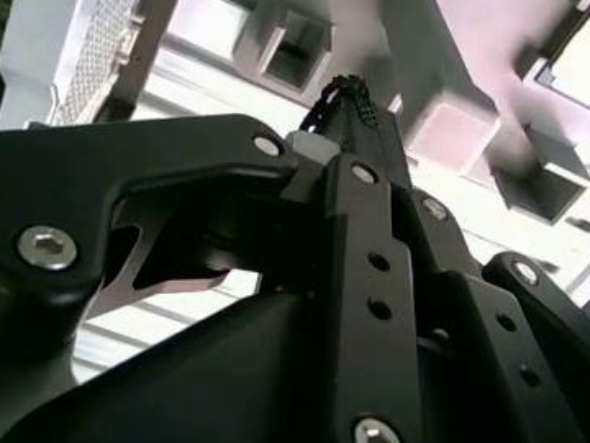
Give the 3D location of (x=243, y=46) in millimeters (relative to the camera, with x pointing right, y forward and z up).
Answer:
(-28, 353, 96)

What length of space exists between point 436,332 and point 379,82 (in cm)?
27.0

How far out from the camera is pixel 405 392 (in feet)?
0.248

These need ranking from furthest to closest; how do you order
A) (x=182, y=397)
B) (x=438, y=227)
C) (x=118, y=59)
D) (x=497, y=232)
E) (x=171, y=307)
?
(x=171, y=307), (x=497, y=232), (x=118, y=59), (x=438, y=227), (x=182, y=397)

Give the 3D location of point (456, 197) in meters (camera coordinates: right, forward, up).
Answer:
(0.104, 0.415, 0.016)

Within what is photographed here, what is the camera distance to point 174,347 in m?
0.078

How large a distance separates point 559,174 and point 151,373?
13.79 inches

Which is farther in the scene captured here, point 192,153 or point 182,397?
point 192,153

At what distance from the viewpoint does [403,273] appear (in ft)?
0.323

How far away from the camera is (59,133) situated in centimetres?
9.5

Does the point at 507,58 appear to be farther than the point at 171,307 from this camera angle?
No

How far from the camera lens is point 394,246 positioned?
103 mm

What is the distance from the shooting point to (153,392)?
2.76 inches

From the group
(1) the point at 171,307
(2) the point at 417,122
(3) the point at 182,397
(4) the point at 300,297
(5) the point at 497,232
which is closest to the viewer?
(3) the point at 182,397

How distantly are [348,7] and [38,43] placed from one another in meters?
0.196

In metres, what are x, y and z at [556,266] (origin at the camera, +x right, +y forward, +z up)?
(0.181, 0.449, -0.031)

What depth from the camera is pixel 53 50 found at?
180mm

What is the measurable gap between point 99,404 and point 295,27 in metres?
0.291

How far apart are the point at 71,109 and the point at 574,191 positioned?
0.270 meters

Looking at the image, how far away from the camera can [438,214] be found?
0.423 feet

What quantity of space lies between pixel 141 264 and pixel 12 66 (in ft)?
0.355

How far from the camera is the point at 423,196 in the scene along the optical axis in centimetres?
13.2

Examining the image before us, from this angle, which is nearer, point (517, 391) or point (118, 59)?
point (517, 391)
